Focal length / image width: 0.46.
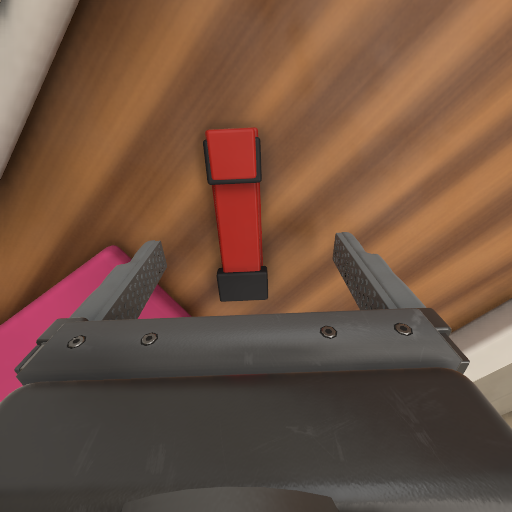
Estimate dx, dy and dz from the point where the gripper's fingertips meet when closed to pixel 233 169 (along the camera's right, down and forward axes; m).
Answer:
(-0.009, -0.048, -0.014)

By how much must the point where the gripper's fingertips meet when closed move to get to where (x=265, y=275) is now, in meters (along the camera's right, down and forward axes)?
(0.012, 0.018, 0.019)

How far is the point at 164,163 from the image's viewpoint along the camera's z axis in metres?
0.160

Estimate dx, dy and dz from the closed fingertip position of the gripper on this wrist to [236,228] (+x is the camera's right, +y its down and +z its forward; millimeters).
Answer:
(-9, -15, 7)

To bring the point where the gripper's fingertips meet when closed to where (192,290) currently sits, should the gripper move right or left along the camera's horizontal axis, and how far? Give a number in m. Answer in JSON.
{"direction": "left", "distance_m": 0.048}

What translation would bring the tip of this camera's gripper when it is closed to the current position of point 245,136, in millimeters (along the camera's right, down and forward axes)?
(-1, -64, -22)

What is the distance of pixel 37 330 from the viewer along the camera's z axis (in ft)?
0.664

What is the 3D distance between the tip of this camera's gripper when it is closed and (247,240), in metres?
0.013

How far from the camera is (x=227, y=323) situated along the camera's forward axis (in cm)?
7.4

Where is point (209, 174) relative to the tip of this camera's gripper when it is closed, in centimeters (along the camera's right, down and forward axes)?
(-2.4, -4.6, -1.1)

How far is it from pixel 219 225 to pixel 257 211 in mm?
28

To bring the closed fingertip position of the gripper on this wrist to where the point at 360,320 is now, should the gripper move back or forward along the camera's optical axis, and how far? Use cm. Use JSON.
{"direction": "back", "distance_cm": 9.1}

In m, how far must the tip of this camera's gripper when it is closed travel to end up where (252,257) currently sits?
0.017

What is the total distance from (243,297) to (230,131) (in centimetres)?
11.5

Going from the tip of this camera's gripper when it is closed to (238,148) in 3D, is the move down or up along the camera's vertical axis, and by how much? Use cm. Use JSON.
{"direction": "up", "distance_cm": 5.8}

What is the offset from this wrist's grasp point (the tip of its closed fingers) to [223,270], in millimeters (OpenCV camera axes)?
(-19, 15, 21)

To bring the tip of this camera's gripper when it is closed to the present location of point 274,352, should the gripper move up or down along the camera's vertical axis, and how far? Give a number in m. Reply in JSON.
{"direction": "down", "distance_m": 0.029}

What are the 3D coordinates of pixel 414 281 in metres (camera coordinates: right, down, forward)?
(0.132, 0.021, 0.207)

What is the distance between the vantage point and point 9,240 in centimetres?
18.4

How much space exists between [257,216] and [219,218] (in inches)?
1.01
